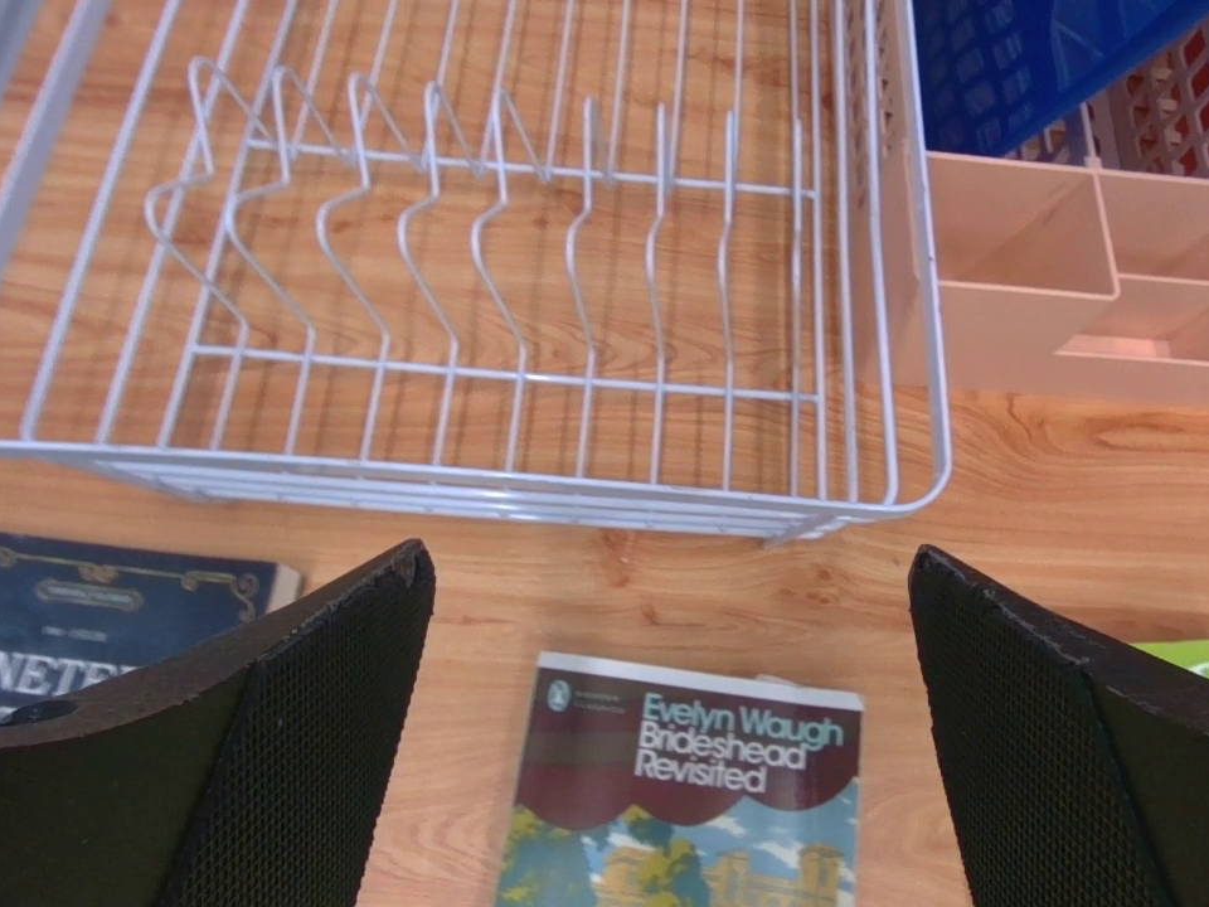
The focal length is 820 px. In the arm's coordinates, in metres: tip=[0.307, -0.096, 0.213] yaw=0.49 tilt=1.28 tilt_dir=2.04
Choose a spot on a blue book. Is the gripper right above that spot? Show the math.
Blue book: at (27, 615)
Spot straight below the gripper: (634, 693)
Gap right in the image ≈ -0.229 m
Gap up in the image ≈ 0.023 m
Image right, in the arm's axes = (cos(yaw), sin(yaw)) = (cos(0.49), sin(0.49)) = (0.882, 0.471)
Image up, in the arm's axes = (-sin(yaw), cos(yaw)) = (-0.471, 0.882)
Move = gap right × image right + gap up × image up = -0.229 × (0.882, 0.471) + 0.023 × (-0.471, 0.882) = (-0.213, -0.088) m
Goal = tip + move = (0.307, -0.096) + (-0.213, -0.088) = (0.094, -0.184) m
Length of the move = √((-0.213)² + (-0.088)²) = 0.230 m
Lined up (within 0.02 m)? 0.230 ≥ 0.02, so no
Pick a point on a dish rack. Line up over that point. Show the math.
Dish rack: at (464, 260)
Spot straight below the gripper: (634, 693)
Gap right in the image ≈ -0.089 m
Gap up in the image ≈ 0.203 m
Image right, in the arm's axes = (cos(yaw), sin(yaw)) = (cos(0.49), sin(0.49)) = (0.882, 0.471)
Image up, in the arm's axes = (-sin(yaw), cos(yaw)) = (-0.471, 0.882)
Move = gap right × image right + gap up × image up = -0.089 × (0.882, 0.471) + 0.203 × (-0.471, 0.882) = (-0.174, 0.137) m
Goal = tip + move = (0.307, -0.096) + (-0.174, 0.137) = (0.133, 0.041) m
Length of the move = √((-0.174)² + 0.137²) = 0.221 m
Lined up to begin with (within 0.02 m)? 0.221 ≥ 0.02, so no
